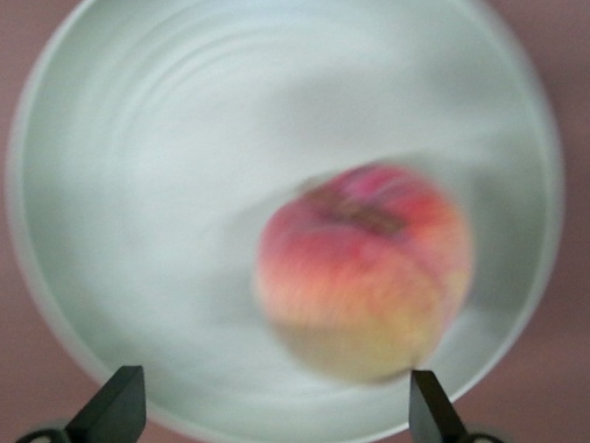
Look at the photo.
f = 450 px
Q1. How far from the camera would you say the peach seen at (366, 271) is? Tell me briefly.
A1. 6.7 in from the camera.

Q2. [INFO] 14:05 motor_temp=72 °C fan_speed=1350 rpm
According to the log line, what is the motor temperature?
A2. 72 °C

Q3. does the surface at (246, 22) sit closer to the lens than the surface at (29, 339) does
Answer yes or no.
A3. yes

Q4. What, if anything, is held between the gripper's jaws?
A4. Nothing, the jaws are open

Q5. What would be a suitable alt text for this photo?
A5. A slightly blurry peach in a pale round dish, seen from above.

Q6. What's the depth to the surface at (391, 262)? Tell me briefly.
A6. Looks like 6.7 in.

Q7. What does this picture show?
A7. A red and yellow peach sits in a pale, round dish on a brownish-pink surface, with two dark gripper fingers at the bottom edge.

